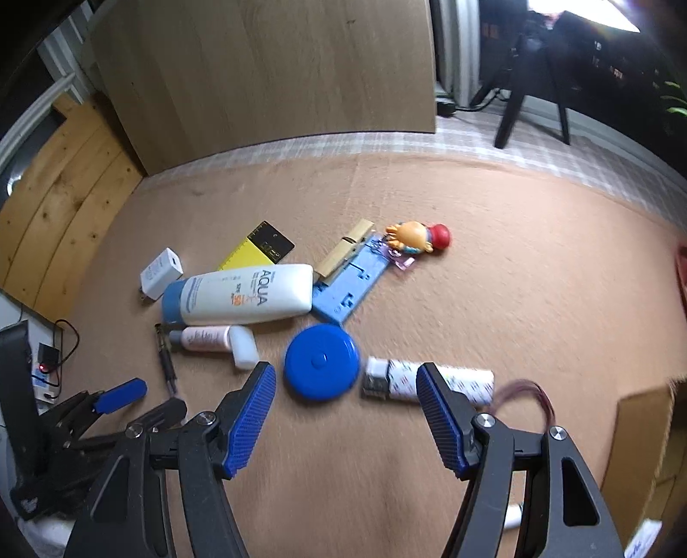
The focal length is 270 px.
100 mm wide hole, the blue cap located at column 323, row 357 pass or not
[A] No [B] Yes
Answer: B
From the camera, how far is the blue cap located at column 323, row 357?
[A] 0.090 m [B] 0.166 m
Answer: B
